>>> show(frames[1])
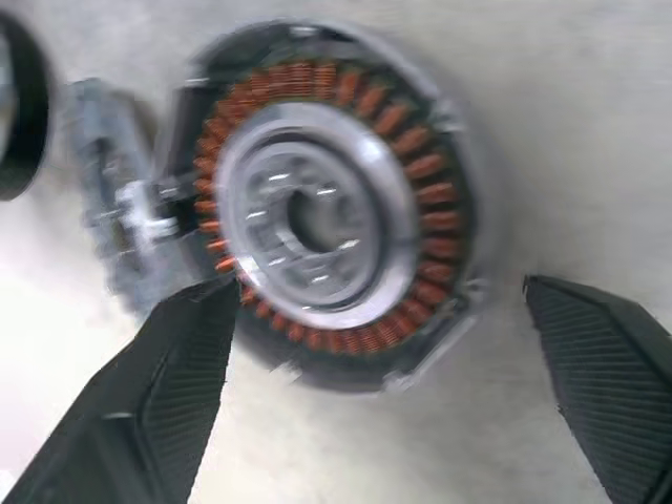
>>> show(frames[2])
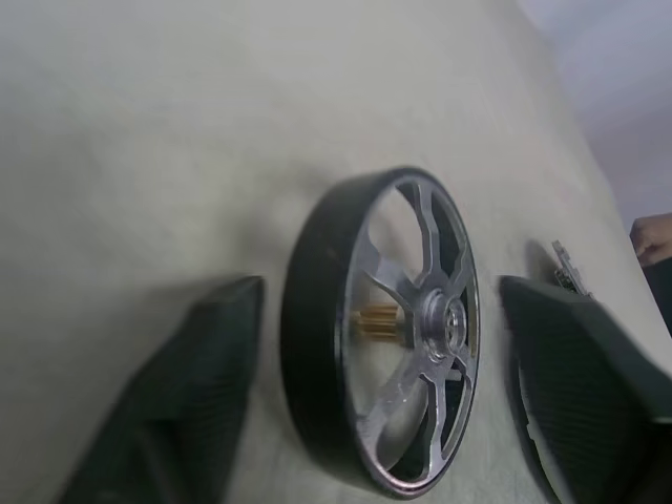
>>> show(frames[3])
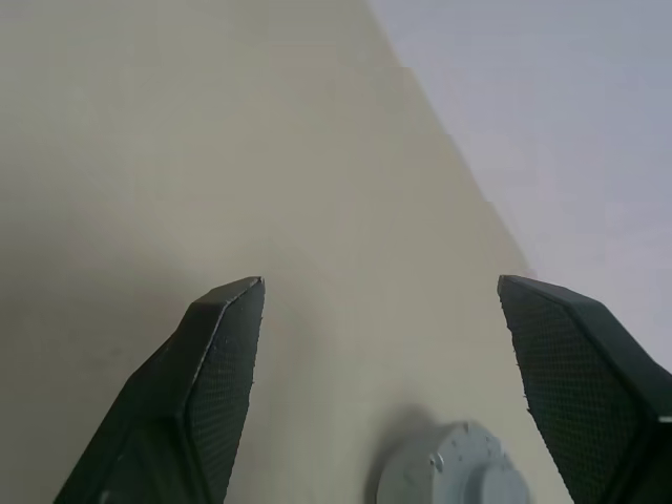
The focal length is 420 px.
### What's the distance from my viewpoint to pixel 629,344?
approximately 6.6 cm

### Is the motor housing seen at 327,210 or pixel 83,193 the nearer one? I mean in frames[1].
the motor housing seen at 327,210

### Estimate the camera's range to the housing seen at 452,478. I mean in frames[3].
approximately 15.1 cm

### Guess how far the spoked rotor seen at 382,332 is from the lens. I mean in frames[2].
approximately 12.1 cm

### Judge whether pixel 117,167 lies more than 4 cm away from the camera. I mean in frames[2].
yes

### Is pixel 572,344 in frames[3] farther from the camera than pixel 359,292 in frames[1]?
no

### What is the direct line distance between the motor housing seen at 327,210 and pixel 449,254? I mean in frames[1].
approximately 3.2 cm

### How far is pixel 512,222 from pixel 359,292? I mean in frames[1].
approximately 3.9 cm

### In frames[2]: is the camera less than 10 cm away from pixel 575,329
yes

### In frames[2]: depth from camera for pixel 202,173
approximately 10.2 cm

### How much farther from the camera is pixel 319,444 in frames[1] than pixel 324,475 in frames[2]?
6.2 cm

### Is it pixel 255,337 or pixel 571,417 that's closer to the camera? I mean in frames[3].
pixel 571,417

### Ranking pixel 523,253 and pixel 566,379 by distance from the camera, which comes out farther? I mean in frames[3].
pixel 523,253

